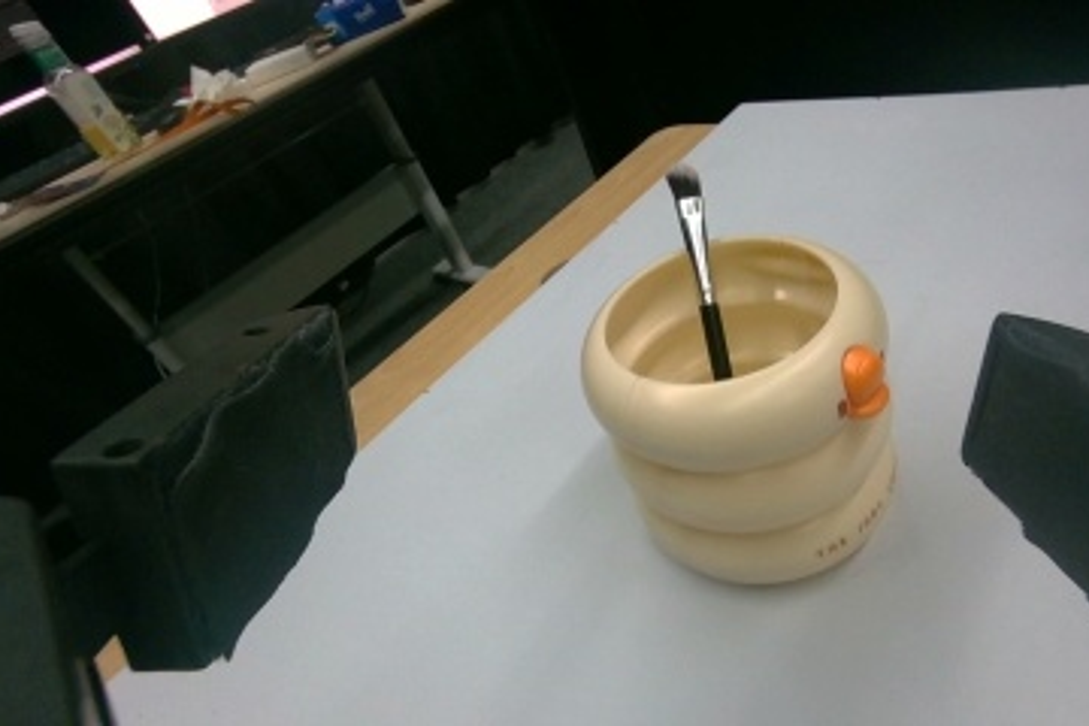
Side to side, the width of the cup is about 4.7 in.
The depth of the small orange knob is 7.3 in.
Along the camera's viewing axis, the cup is 7.4 in out.
